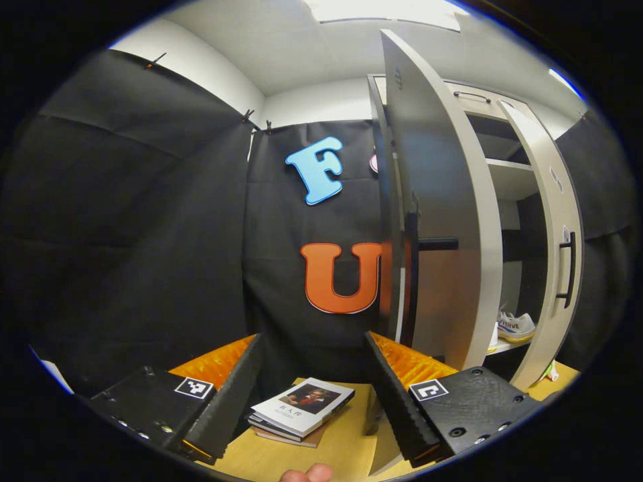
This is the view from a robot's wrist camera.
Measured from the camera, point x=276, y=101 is 1.46 m away.
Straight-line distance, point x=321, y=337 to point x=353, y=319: 0.15 m.
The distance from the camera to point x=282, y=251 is 0.81 m.
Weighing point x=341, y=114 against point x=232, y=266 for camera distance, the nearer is point x=232, y=266.
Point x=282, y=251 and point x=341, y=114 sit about 1.15 m from each other.
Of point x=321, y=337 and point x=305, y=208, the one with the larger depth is point x=305, y=208.
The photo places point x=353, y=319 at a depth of 0.73 m.
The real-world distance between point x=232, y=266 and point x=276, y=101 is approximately 1.65 m.
